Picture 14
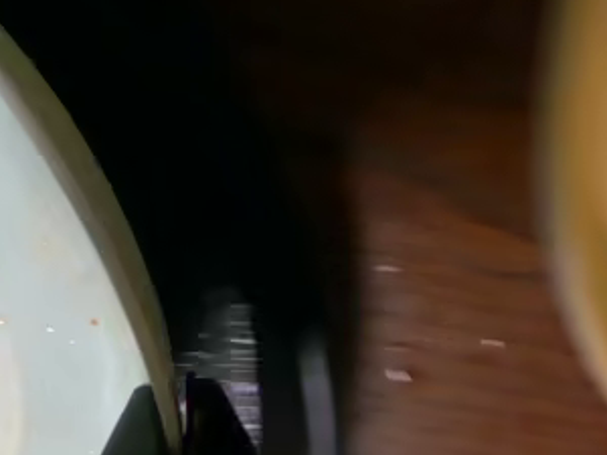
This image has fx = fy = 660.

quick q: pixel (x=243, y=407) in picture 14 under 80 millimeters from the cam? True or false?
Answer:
False
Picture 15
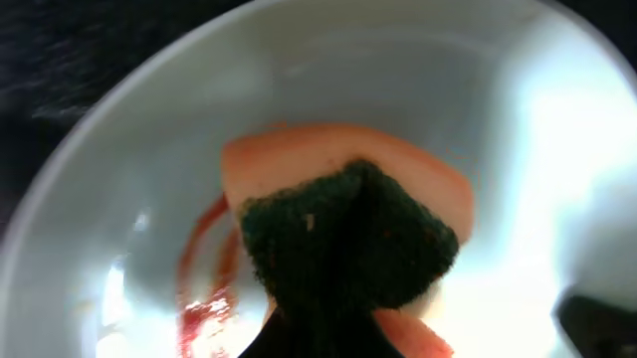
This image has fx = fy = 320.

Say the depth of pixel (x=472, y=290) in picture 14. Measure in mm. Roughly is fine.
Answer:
Approximately 122 millimeters
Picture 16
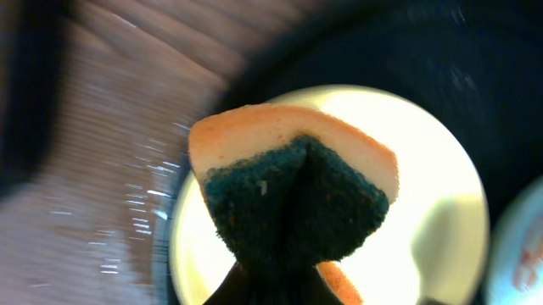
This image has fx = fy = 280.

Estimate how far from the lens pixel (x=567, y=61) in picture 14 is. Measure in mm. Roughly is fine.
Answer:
Approximately 105 millimeters
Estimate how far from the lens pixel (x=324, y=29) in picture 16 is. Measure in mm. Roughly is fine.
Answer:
Approximately 161 millimeters
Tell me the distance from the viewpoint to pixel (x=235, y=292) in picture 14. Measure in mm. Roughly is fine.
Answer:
Approximately 122 millimeters
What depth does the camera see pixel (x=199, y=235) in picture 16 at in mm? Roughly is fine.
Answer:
Approximately 172 millimeters
